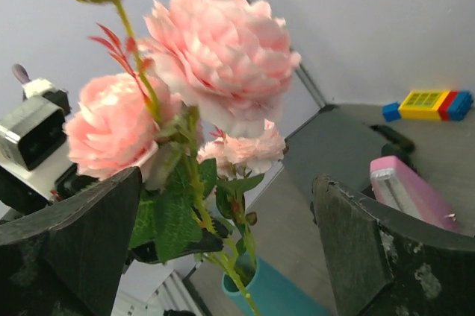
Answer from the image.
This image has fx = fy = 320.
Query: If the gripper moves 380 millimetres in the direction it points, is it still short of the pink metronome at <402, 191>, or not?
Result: no
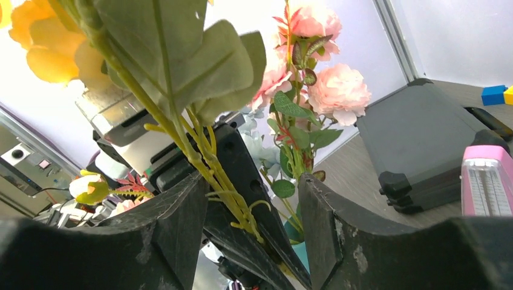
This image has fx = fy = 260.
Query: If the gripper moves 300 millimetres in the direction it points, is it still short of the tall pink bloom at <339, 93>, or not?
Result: no
